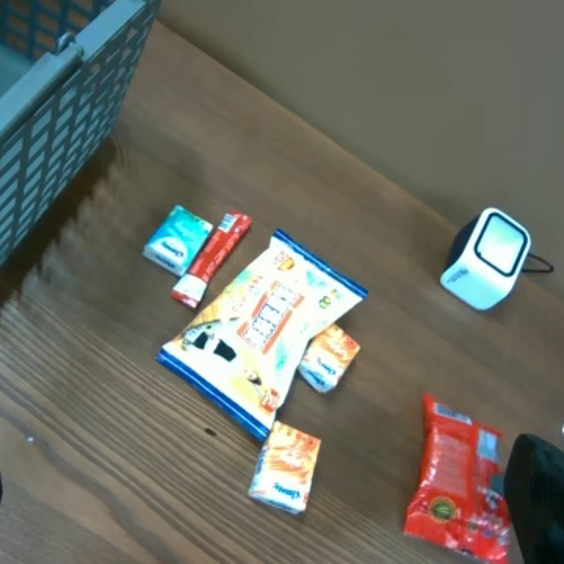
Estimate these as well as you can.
Along the gripper's pointing direction, how far is the fingertip plane from the snack bag located at <237, 351>?
about 380 mm
Align with the snack bag located at <237, 351>: left or right?
left
